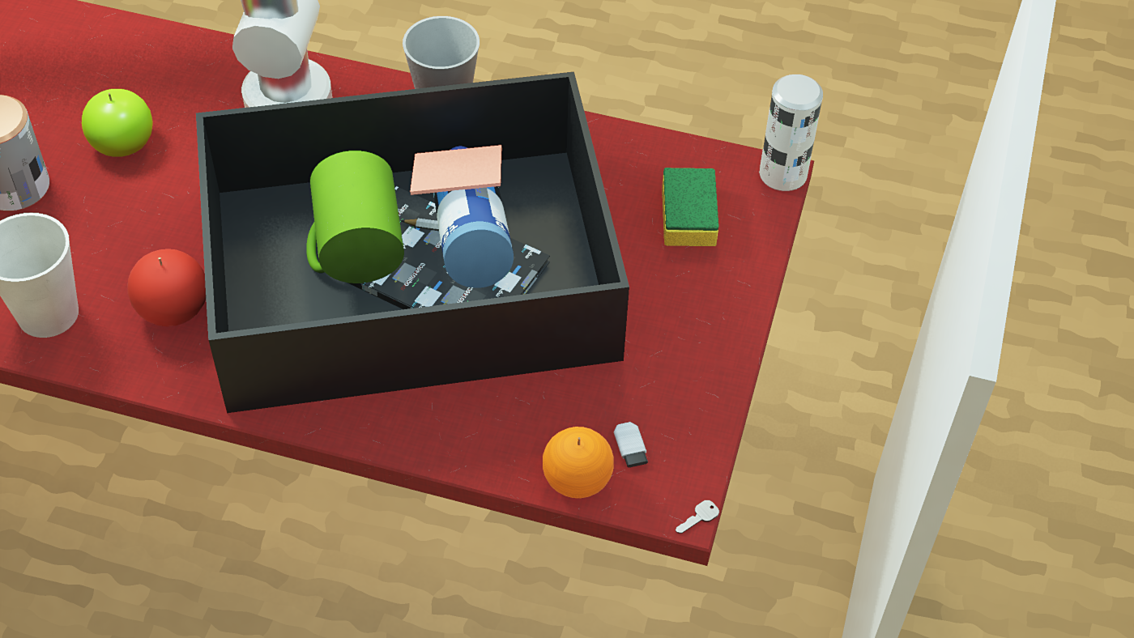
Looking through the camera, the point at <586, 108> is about 2.76 metres away.
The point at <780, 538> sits 2.26 metres from the camera.
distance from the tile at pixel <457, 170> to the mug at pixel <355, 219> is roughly 0.12 metres
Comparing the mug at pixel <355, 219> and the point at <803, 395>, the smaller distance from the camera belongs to the mug at pixel <355, 219>.
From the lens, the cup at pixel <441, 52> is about 1.90 metres away.
